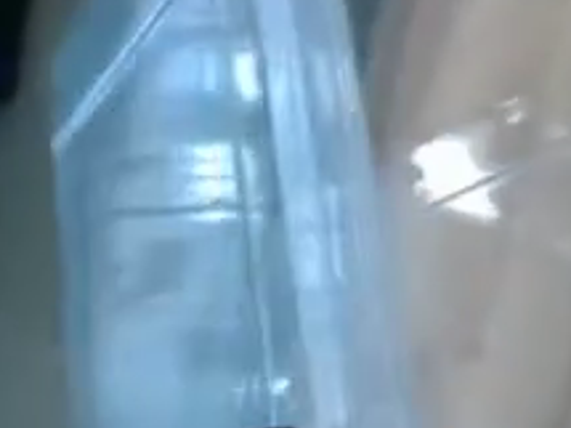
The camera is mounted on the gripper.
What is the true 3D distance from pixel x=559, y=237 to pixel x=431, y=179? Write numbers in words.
Seven centimetres.
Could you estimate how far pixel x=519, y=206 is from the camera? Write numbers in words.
Thirty-five centimetres.
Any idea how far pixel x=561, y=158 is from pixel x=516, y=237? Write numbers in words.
Four centimetres.
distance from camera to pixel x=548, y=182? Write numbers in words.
Thirty-five centimetres.
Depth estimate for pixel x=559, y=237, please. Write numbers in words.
Thirty-four centimetres.
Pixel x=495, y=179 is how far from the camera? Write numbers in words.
Thirty-seven centimetres.
